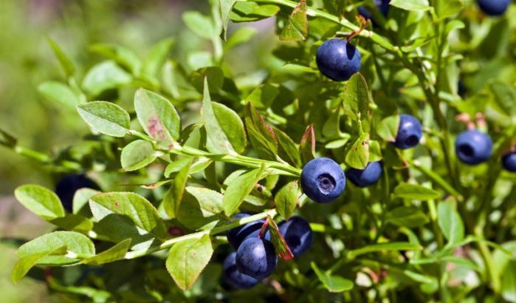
**depth from camera for the ripe blueberry at (322, 179)
Answer in a sentence.**
In this image, the depth of the ripe blueberry at (322, 179) is roughly 7 inches.

**what's the real distance the blueberry at (338, 59) to the ripe blueberry at (322, 179)
Answer in a sentence.**
A straight line from the blueberry at (338, 59) to the ripe blueberry at (322, 179) would be 1 inch long.

